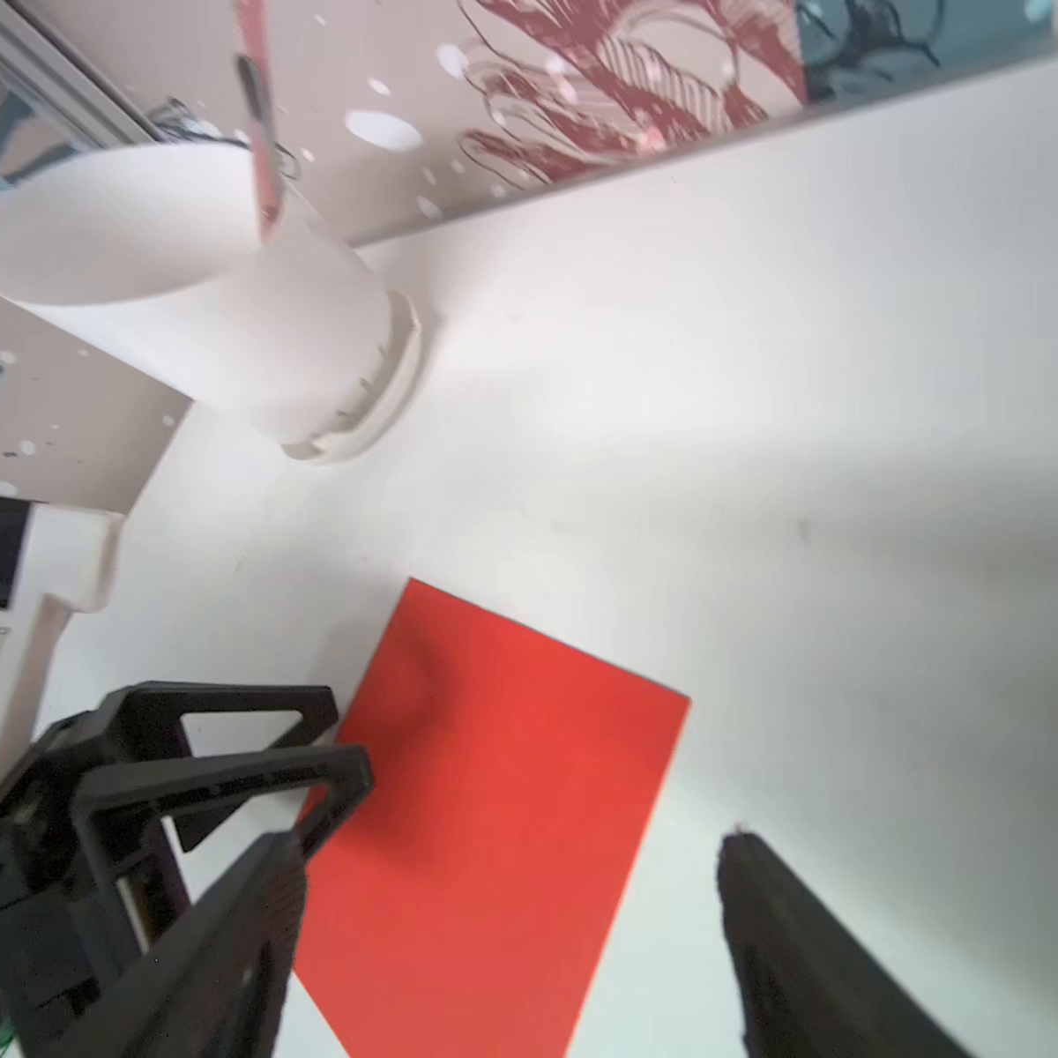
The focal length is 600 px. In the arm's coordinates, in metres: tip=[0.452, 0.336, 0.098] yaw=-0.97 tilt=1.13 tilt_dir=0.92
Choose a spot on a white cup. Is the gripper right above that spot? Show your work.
White cup: pixel (122, 244)
Going straight down, the gripper lands at: (698, 891)
Error right in the picture ≈ -0.219 m
Error up in the picture ≈ 0.275 m
Picture right, in the arm's axes = (cos(yaw), sin(yaw)) = (cos(-0.97), sin(-0.97)) = (0.565, -0.825)
Picture up, in the arm's axes = (-sin(yaw), cos(yaw)) = (0.825, 0.565)
Move = error right × picture right + error up × picture up = -0.219 × (0.565, -0.825) + 0.275 × (0.825, 0.565) = (0.103, 0.336) m
Target = tip + move = (0.452, 0.336) + (0.103, 0.336) = (0.555, 0.672) m
Distance to move = √(0.103² + 0.336²) = 0.351 m
Lined up (within 0.02 m)? 0.351 ≥ 0.02, so no
